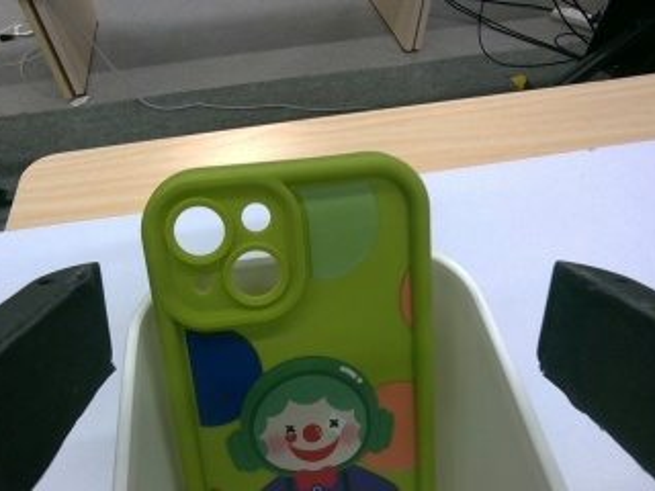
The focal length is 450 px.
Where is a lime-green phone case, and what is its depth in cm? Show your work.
Position in the image: (289, 285)
Opposite edges: (158, 327), (430, 321)
Size in pixels = sqrt((430 - 158)^2 + (327 - 321)^2) = 272 px
Physical size: about 7.6 cm
Distance = focal length * physical size / size in pixels = 450 * 7.6 / 272 = 12.6 cm
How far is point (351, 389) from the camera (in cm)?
13.1
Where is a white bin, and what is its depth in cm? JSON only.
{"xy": [494, 457], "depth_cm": 11.7}
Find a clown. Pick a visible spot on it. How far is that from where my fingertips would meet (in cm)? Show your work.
Where the fingertips would meet: at (326, 275), depth: about 11.4 cm
Clown: at (314, 420), depth: about 13.2 cm
Forward = object depth - fingertip depth = 13.2 - 11.4 = 1.8 cm
Right of the fingertips: about -0.2 cm
Down from the fingertips: about 4.4 cm
Total distance = sqrt(forward^2 + right^2 + down^2) = sqrt(1.8^2 + (-0.2)^2 + 4.4^2) = 4.8 cm
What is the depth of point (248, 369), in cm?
12.7
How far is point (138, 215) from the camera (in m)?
0.28
